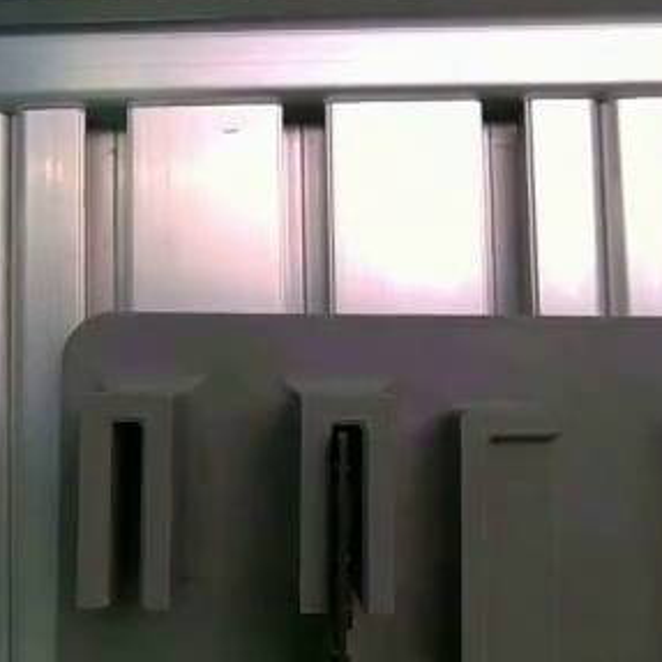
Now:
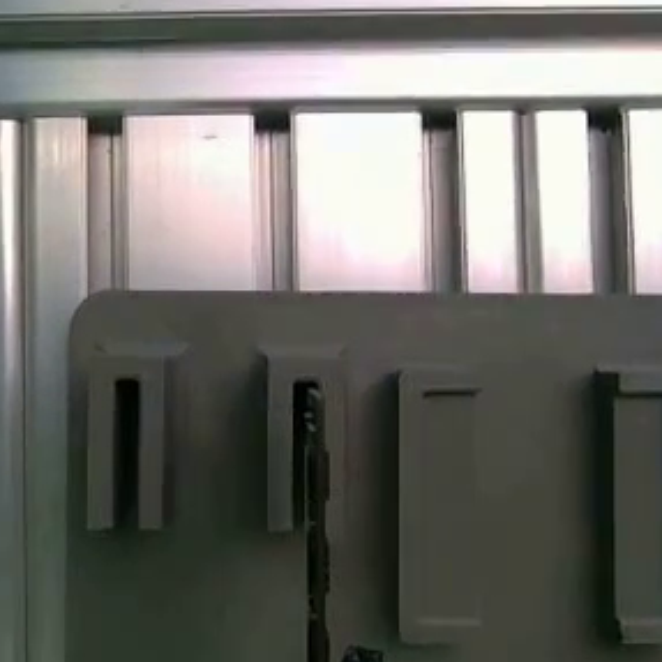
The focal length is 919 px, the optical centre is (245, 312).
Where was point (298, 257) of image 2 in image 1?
[335, 273]
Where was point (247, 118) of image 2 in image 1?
[274, 109]
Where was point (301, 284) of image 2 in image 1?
[337, 306]
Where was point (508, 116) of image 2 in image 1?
[585, 105]
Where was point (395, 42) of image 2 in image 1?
[450, 19]
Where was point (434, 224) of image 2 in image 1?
[498, 234]
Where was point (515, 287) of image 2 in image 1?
[595, 309]
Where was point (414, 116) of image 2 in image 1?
[472, 106]
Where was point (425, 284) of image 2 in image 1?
[487, 306]
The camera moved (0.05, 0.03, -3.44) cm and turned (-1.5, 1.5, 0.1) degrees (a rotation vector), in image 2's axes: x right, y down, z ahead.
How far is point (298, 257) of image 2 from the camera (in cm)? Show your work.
In image 1: (335, 273)
Lens distortion: small
Corrected for the turn = (335, 273) rotated by (1.5, -1.5, -0.1) degrees = (311, 249)
Shift in x = 311 - 298 = 13 px
Pixels from centre = 311 - 245 = 66 px
Depth = (focal length * move right - pixels from centre * move ahead) / shift = (919 * 0.05 - 66 * (-3.44)) / 13 = (45.95 - (-227.04)) / 13 = 272.99 / 13 = 21.0 cm
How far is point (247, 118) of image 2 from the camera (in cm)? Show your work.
In image 1: (274, 109)
Lens distortion: small
Corrected for the turn = (274, 109) rotated by (1.5, -1.5, -0.1) degrees = (250, 84)
Shift in y = 84 - 118 = -34 px
Pixels from centre = 84 - 312 = -228 px
Depth = (focal length * move down - pixels from centre * move ahead) / shift = (919 * 0.03 - (-228) * (-3.44)) / (-34) = (27.57 - 784.32) / (-34) = -756.75 / (-34) = 22.3 cm
